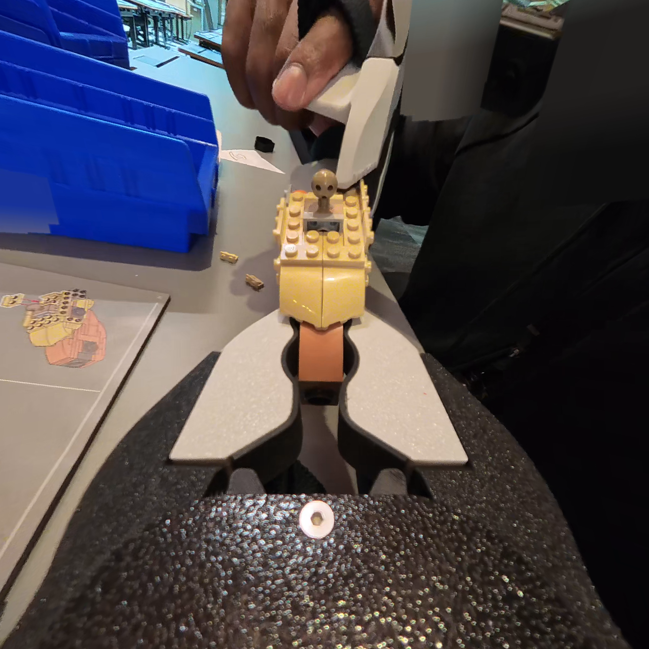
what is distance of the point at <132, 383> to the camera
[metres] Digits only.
0.173
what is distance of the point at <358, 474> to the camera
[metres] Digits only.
0.173
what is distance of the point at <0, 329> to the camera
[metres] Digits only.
0.169
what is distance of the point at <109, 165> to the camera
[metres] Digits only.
0.208
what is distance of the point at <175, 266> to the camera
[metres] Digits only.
0.263
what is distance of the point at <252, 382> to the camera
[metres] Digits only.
0.081
